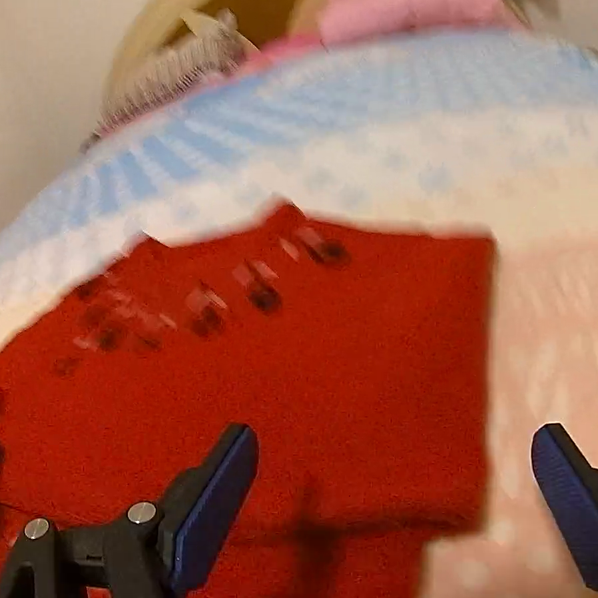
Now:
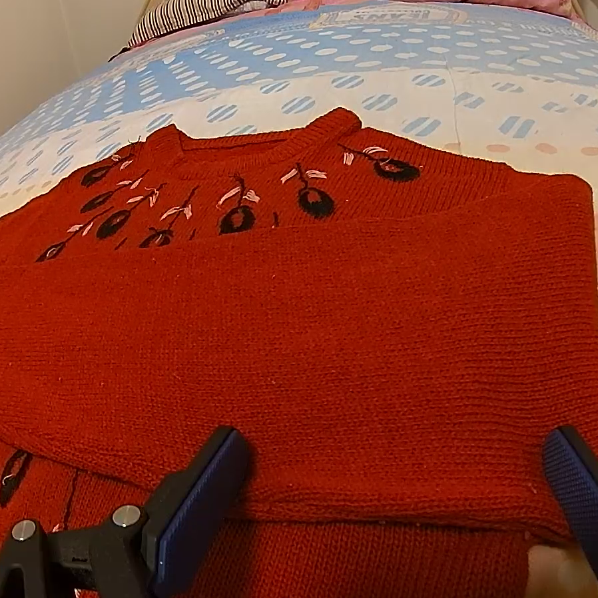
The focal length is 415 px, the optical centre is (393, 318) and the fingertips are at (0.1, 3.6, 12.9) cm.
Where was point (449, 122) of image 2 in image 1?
[381, 185]
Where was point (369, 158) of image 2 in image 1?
[307, 247]
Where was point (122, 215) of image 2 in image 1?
[120, 330]
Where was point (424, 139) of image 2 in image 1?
[356, 214]
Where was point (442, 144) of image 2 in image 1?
[371, 215]
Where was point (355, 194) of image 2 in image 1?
[297, 285]
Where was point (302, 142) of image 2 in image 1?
[253, 239]
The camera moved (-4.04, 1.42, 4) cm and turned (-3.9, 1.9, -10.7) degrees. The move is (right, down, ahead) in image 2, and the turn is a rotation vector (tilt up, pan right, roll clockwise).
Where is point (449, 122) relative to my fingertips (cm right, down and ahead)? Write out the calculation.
Match in image 1: (381, 185)
Lens distortion: too large to triangulate
Depth by eye ≈ 26.5 cm
Right of the camera ≈ 4.0 cm
Down from the camera ≈ -13.8 cm
Offset = (right, down, depth) - fingertips = (4.0, -13.8, 26.5) - (0.1, 3.6, 12.9) = (3.9, -17.4, 13.6) cm
If I closed now, would that point be between the fingertips? no
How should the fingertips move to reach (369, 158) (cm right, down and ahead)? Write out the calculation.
Match in image 1: (307, 247)
Lens distortion: small
With the camera's turn undone = (307, 247) rotated by (3.9, -1.9, 10.7) degrees = (309, 201)
Shift in x = 309 - 369 = -60 px
Pixels from centre = 309 - 393 = -84 px
Depth = (focal length × move right - pixels from centre × move ahead) / shift = (415 × (-4.04) - (-84) × 4) / (-60) = (-1676.6 - (-336)) / (-60) = -1340.6 / (-60) = 22.3 cm
Right of the camera ≈ -1.3 cm
Down from the camera ≈ -9.1 cm
Offset = (right, down, depth) - fingertips = (-1.3, -9.1, 22.3) - (0.1, 3.6, 12.9) = (-1.4, -12.7, 9.4) cm
If I closed now, would that point be between the fingertips? no
